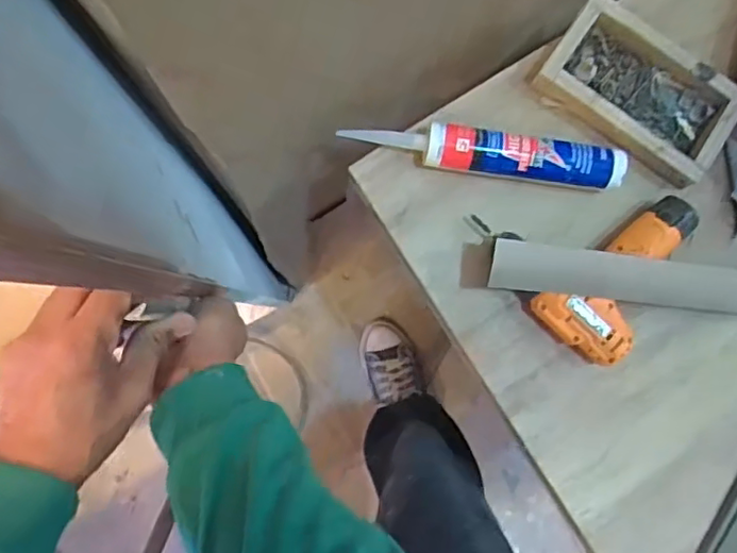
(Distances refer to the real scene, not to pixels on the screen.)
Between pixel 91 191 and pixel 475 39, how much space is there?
60.8 cm

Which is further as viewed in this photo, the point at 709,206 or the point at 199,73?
the point at 709,206

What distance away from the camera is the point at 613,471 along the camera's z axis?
2.428ft

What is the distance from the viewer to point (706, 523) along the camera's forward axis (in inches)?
28.66

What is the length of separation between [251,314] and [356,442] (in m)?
0.316

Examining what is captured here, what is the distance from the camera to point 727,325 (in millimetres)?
746

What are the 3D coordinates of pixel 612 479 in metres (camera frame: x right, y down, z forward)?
(0.278, 0.231, 0.741)

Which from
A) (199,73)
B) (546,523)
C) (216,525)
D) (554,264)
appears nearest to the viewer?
(216,525)

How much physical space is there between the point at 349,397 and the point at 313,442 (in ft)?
0.372

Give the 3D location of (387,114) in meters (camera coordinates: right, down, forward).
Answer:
(0.024, -0.200, 0.801)

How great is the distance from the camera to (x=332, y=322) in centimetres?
127.5

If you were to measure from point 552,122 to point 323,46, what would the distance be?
290mm

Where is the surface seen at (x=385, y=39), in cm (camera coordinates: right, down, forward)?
(1.7, -24.2, 66.4)

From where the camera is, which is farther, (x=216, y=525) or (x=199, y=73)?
(x=199, y=73)

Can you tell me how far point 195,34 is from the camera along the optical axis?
487mm

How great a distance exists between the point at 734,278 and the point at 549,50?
1.093 feet

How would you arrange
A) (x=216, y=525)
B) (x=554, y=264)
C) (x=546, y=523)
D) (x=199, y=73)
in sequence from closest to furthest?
(x=216, y=525) < (x=199, y=73) < (x=554, y=264) < (x=546, y=523)

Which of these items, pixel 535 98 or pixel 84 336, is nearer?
pixel 84 336

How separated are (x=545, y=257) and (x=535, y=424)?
0.198 m

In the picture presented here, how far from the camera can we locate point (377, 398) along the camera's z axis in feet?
4.023

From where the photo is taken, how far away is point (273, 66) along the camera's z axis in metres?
0.578

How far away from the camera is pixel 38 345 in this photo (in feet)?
1.258

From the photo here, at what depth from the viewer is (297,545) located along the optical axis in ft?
1.080
